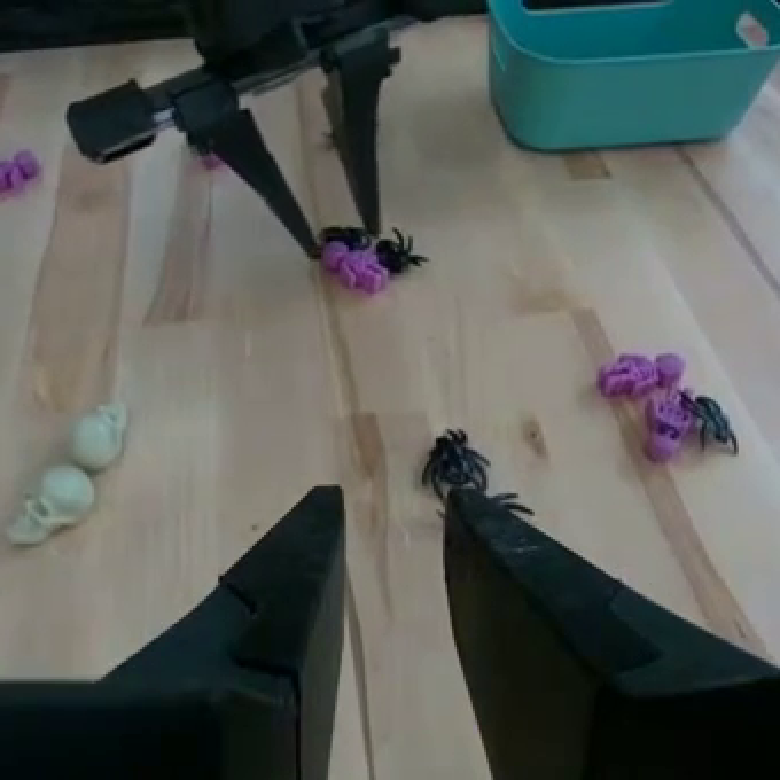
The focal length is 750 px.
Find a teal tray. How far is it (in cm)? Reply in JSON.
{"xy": [643, 74], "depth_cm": 38.1}
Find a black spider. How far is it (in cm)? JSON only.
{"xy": [398, 255], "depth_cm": 36.4}
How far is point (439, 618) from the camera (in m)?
0.254
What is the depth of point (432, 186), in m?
0.405
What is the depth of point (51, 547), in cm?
27.5
